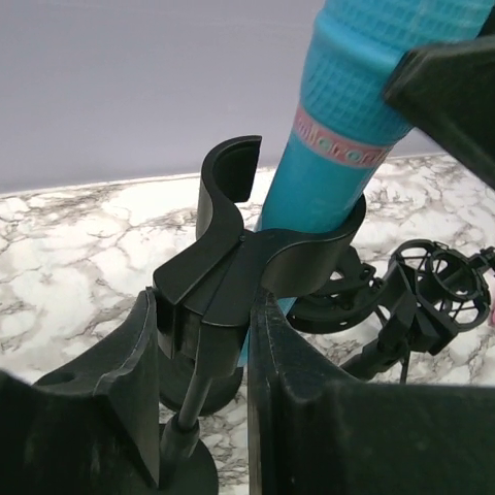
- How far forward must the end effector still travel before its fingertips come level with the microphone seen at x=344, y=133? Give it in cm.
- It's 3.2 cm.
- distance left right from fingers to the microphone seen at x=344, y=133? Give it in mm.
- It's 43 mm to the right.
